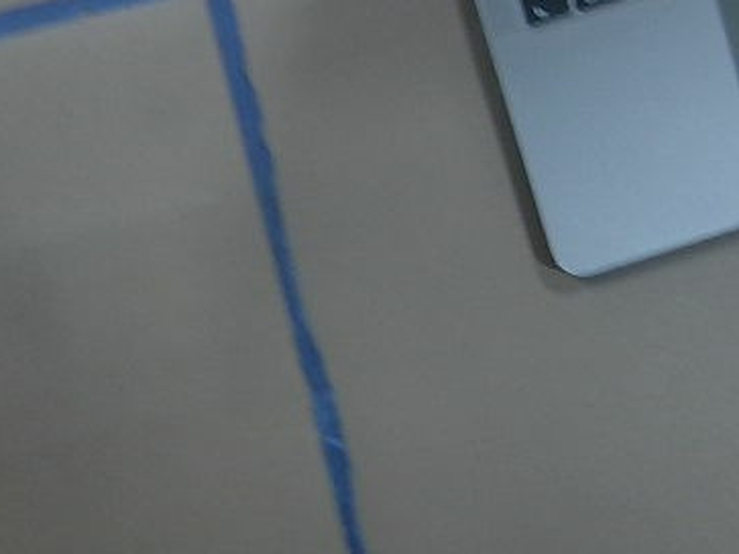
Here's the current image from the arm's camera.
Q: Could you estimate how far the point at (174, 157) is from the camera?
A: 35 centimeters.
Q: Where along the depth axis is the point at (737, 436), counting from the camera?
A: 36 centimeters.
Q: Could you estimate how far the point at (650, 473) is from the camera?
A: 36 centimeters.
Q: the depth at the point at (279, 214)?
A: 35 centimeters.
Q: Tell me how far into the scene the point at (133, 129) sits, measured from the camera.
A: 35 centimeters.
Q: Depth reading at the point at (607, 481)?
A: 36 centimeters.
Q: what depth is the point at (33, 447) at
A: 35 centimeters.
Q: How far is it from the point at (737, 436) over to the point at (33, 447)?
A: 27 centimeters.
